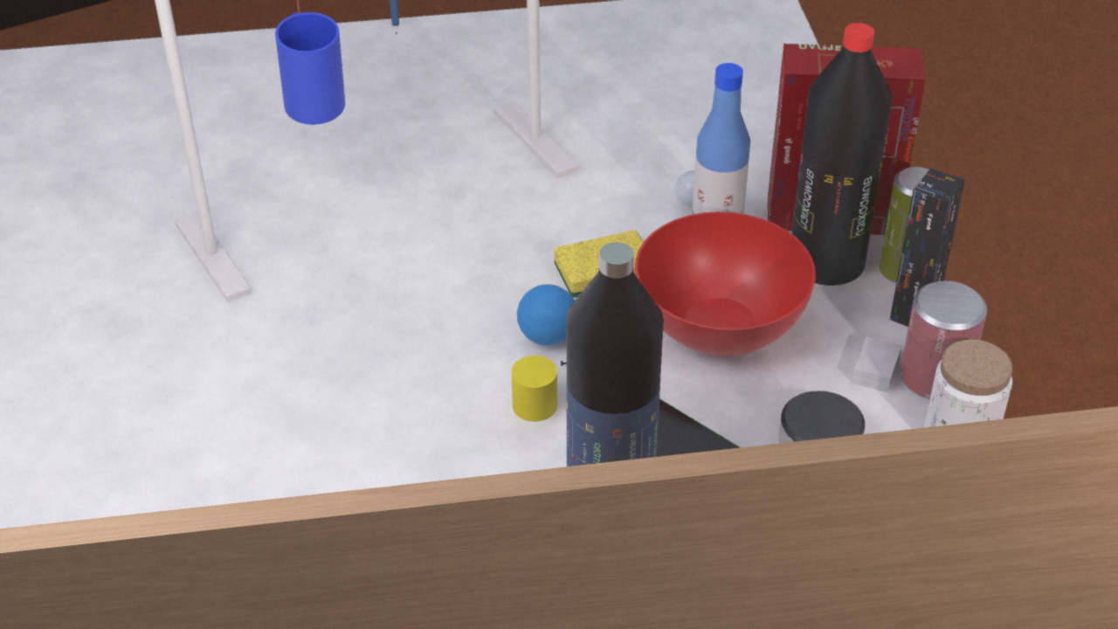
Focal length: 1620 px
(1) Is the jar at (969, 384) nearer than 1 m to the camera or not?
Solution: nope
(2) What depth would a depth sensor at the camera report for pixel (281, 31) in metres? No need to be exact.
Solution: 1.7
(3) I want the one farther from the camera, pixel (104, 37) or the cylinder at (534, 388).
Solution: pixel (104, 37)
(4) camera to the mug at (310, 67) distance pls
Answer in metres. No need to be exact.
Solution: 1.7
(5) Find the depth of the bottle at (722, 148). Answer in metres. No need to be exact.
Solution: 1.8
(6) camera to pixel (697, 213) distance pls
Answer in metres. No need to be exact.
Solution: 1.8
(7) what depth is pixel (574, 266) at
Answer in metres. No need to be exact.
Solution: 1.8
